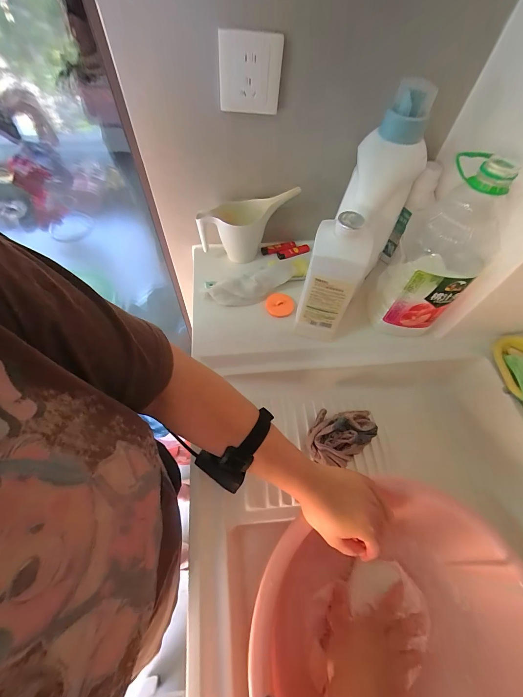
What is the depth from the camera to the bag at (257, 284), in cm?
58.5
